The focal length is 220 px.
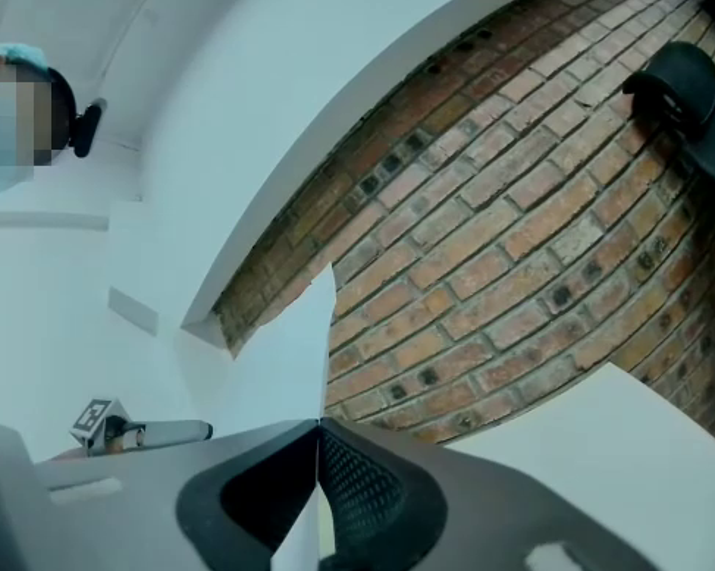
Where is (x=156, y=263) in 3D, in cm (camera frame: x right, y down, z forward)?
(-80.4, -11.3, 68.3)

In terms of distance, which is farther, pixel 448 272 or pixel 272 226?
pixel 272 226

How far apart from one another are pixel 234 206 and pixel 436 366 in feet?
1.897

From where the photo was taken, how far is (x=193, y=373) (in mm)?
569

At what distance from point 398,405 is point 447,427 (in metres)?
0.112

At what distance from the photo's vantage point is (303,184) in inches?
22.29

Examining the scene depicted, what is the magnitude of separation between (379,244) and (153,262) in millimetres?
884

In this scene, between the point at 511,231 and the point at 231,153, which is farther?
the point at 231,153

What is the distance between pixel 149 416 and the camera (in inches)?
17.98

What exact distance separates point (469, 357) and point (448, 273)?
0.529ft

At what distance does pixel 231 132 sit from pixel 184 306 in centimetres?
56.0

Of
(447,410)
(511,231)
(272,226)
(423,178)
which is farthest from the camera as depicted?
(272,226)

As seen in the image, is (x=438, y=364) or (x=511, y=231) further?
(x=438, y=364)

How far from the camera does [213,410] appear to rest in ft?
1.785

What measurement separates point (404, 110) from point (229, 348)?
905 mm

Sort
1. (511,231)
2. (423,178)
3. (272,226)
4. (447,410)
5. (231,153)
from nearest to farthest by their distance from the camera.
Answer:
1. (511,231)
2. (447,410)
3. (423,178)
4. (231,153)
5. (272,226)

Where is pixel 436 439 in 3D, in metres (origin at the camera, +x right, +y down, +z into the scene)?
(0.180, 0.320, 0.403)

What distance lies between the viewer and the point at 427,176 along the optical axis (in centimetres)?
43.4

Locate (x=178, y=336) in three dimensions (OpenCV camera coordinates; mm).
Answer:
(-620, 169, 605)

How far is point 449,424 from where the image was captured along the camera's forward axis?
395 mm

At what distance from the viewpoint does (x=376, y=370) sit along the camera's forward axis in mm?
472

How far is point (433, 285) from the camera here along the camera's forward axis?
429 mm

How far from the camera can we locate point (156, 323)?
614 mm
